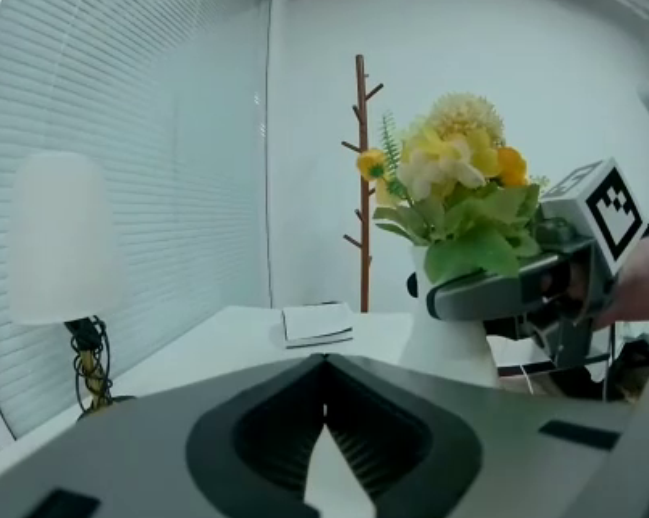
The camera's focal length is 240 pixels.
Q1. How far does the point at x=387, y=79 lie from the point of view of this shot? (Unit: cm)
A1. 121.8 centimeters

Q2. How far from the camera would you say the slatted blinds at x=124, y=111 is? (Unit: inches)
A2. 15.7 inches

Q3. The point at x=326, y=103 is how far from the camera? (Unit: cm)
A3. 130.6 centimeters

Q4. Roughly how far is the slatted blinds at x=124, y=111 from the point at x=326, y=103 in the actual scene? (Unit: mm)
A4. 1196 millimeters

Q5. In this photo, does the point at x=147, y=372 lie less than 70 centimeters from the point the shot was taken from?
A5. Yes

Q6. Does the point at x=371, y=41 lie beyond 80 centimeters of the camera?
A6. Yes

